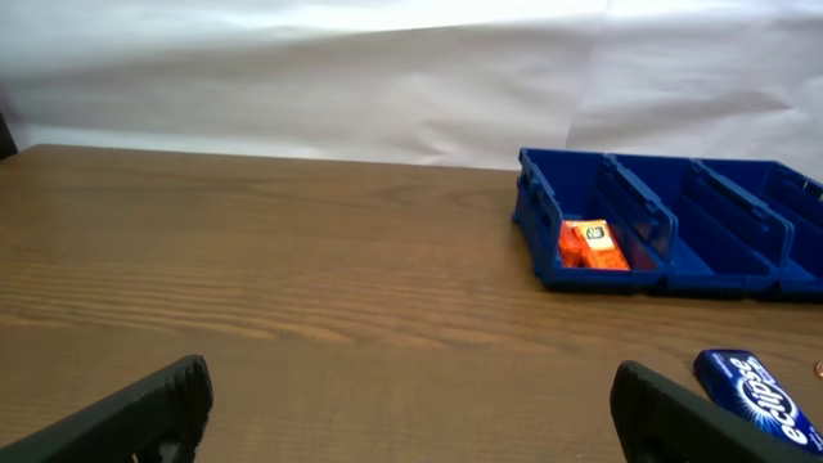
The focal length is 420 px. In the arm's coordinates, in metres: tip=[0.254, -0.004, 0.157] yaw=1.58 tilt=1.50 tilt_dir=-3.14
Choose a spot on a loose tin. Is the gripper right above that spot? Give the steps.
Loose tin: pixel (759, 394)
Spot straight below the gripper: below the picture
Offset right in the picture ≈ 0.231 m
Offset up in the picture ≈ 0.126 m
Picture right, in the arm's axes = (cos(yaw), sin(yaw)) = (cos(1.58), sin(1.58)) = (-0.009, 1.000)
Picture up, in the arm's axes = (-sin(yaw), cos(yaw)) = (-1.000, -0.009)
Move = offset right · picture right + offset up · picture up = 0.231 · (-0.009, 1.000) + 0.126 · (-1.000, -0.009) = (-0.128, 0.230) m
New position = tip + move = (0.254, -0.004) + (-0.128, 0.230) = (0.126, 0.226) m
Distance to move = √((-0.128)² + 0.230²) = 0.263 m
Lined up (within 0.02 m)? 0.263 ≥ 0.02, so no
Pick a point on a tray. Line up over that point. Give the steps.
Tray: pixel (534, 220)
Spot straight below the gripper: below the picture
Offset right in the picture ≈ 0.118 m
Offset up in the picture ≈ 0.304 m
Picture right, in the arm's axes = (cos(yaw), sin(yaw)) = (cos(1.58), sin(1.58)) = (-0.009, 1.000)
Picture up, in the arm's axes = (-sin(yaw), cos(yaw)) = (-1.000, -0.009)
Move = offset right · picture right + offset up · picture up = 0.118 · (-0.009, 1.000) + 0.304 · (-1.000, -0.009) = (-0.305, 0.115) m
New position = tip + move = (0.254, -0.004) + (-0.305, 0.115) = (-0.051, 0.111) m
Distance to move = √((-0.305)² + 0.115²) = 0.326 m
Lined up to begin with (within 0.02 m)? 0.326 ≥ 0.02, so no
